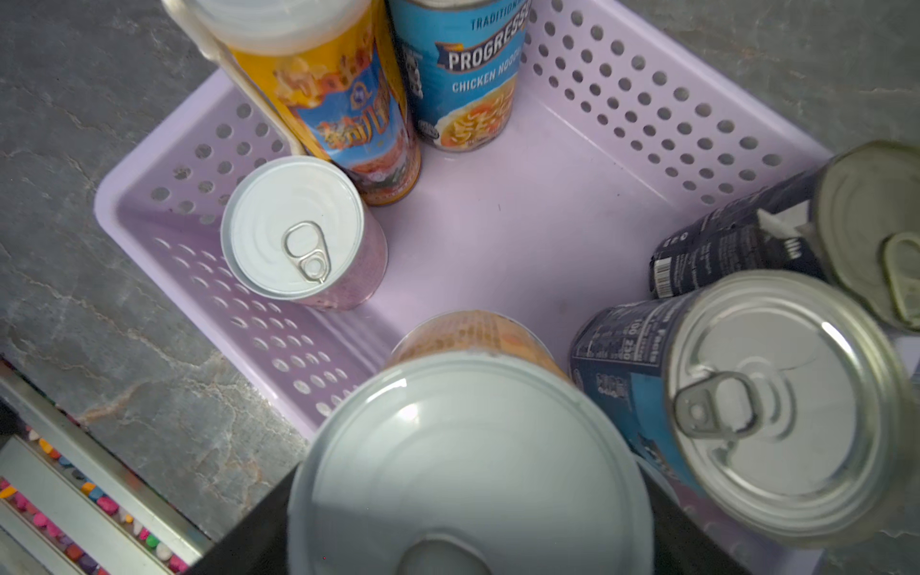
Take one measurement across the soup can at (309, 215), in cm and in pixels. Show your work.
True span: about 7.2 cm
Edge pixels: (292, 300), (321, 160)
Apparent span = sqrt((321 - 292)^2 + (300 - 160)^2) = 143 px
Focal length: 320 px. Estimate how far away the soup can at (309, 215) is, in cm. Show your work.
Distance from the camera = focal length * true span / apparent span = 320 * 7.2 / 143 = 16.1 cm
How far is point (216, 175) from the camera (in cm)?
18.9
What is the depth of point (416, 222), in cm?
23.6
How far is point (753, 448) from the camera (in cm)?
11.1
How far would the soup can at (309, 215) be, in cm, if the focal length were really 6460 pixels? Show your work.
Distance from the camera = focal length * true span / apparent span = 6460 * 7.2 / 143 = 325.3 cm
